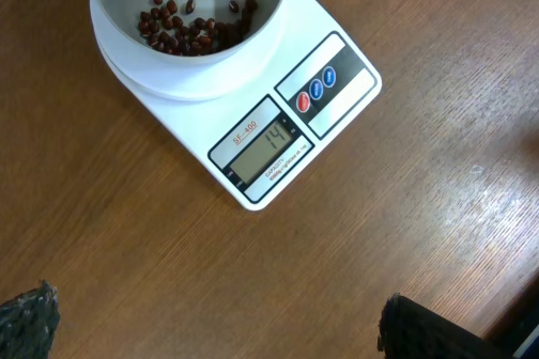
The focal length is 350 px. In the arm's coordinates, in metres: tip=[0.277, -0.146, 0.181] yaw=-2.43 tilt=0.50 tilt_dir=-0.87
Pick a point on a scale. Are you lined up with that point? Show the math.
Scale: at (257, 108)
Spot straight below the gripper: (220, 239)
Offset right in the picture ≈ 0.027 m
Offset up in the picture ≈ 0.103 m
Picture right, in the arm's axes = (cos(yaw), sin(yaw)) = (cos(-2.43), sin(-2.43)) = (-0.757, -0.653)
Picture up, in the arm's axes = (-sin(yaw), cos(yaw)) = (0.653, -0.757)
Move = offset right × picture right + offset up × picture up = 0.027 × (-0.757, -0.653) + 0.103 × (0.653, -0.757) = (0.047, -0.096) m
Goal = tip + move = (0.277, -0.146) + (0.047, -0.096) = (0.324, -0.242) m
Distance to move = √(0.047² + (-0.096)²) = 0.107 m
Lined up (within 0.02 m)? 0.107 ≥ 0.02, so no
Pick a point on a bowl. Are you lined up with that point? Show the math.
Bowl: at (206, 11)
Spot straight below the gripper: (220, 239)
Offset right in the picture ≈ -0.012 m
Offset up in the picture ≈ 0.166 m
Picture right, in the arm's axes = (cos(yaw), sin(yaw)) = (cos(-2.43), sin(-2.43)) = (-0.757, -0.653)
Picture up, in the arm's axes = (-sin(yaw), cos(yaw)) = (0.653, -0.757)
Move = offset right × picture right + offset up × picture up = -0.012 × (-0.757, -0.653) + 0.166 × (0.653, -0.757) = (0.117, -0.118) m
Goal = tip + move = (0.277, -0.146) + (0.117, -0.118) = (0.394, -0.264) m
Distance to move = √(0.117² + (-0.118)²) = 0.166 m
Lined up (within 0.02 m)? 0.166 ≥ 0.02, so no
